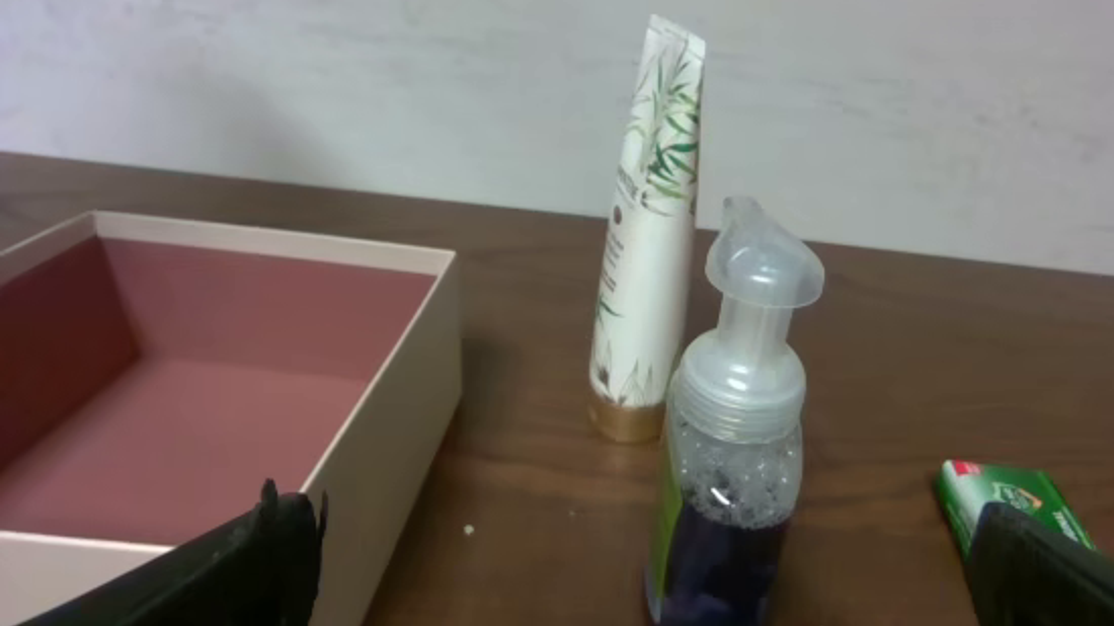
(1) Is the white Pantene tube's center x pixel coordinate less than the green soap pack's? Answer in JSON.
Solution: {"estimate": "yes"}
(2) Would a gripper starting at the left edge of the image have more or less risk of hitting the green soap pack than one at the right edge? Answer in JSON.
Solution: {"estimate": "less"}
(3) Trimming the image upward from its lower edge, which of the white Pantene tube or the green soap pack is the last to be trimmed off? Answer in JSON.
Solution: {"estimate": "the white Pantene tube"}
